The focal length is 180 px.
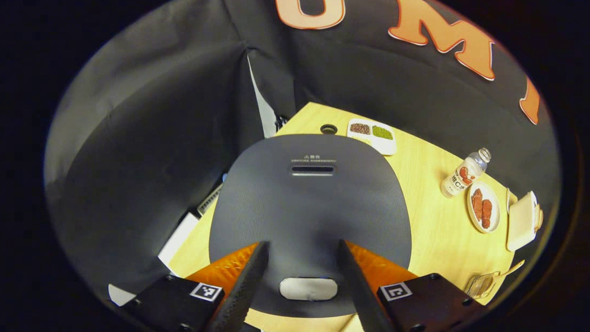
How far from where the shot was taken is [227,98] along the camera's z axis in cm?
74.4

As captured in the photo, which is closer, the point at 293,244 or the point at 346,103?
the point at 293,244

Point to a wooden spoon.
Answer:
[504,271]

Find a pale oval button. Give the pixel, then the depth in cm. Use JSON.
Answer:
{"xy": [308, 289], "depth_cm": 10.6}

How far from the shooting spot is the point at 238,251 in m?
0.115

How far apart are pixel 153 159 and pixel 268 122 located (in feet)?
2.620

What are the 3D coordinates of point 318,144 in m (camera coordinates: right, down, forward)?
(0.029, -0.030, 0.210)

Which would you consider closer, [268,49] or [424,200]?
[424,200]

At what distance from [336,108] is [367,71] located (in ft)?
0.813

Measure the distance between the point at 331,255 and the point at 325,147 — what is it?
138 millimetres

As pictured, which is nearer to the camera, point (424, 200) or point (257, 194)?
point (257, 194)

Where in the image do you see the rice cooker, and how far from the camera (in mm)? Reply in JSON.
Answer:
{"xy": [309, 206], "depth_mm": 159}

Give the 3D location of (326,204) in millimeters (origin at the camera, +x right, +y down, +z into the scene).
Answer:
(30, 42, 159)

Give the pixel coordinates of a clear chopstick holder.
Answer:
(479, 286)

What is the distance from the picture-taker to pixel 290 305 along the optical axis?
9.6 centimetres

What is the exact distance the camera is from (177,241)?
0.796m

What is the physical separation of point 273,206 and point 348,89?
600mm

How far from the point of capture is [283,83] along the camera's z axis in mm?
831

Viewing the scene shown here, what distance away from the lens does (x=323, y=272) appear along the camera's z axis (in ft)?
0.381

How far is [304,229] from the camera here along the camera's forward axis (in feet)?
0.474

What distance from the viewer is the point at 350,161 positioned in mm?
189
